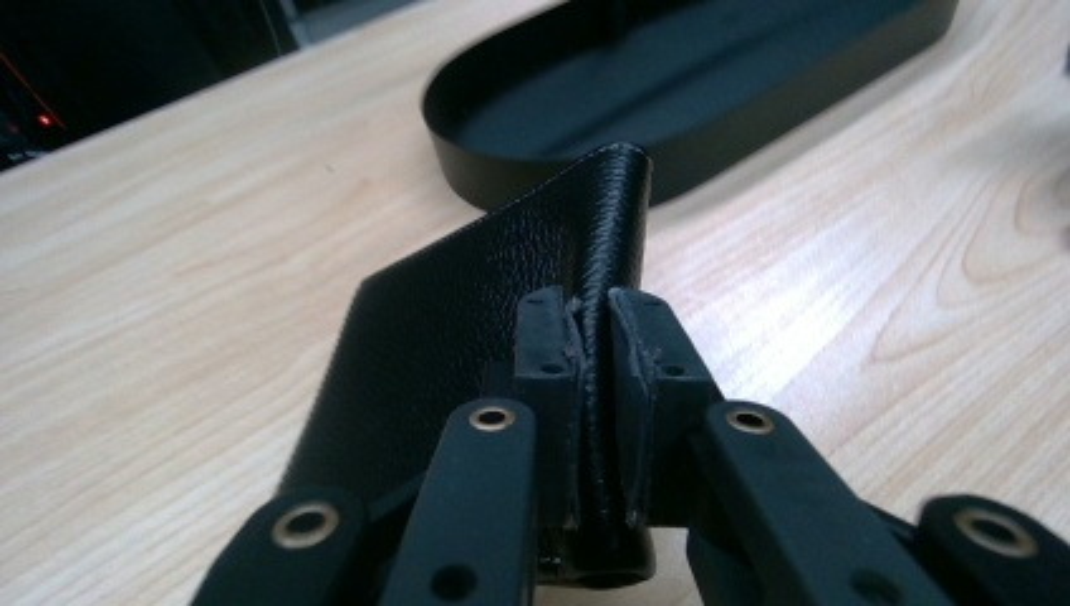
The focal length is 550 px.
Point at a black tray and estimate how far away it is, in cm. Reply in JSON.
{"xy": [690, 79], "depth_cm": 28.4}
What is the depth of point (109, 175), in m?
0.34
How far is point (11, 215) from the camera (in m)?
0.33
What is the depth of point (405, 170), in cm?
27.9
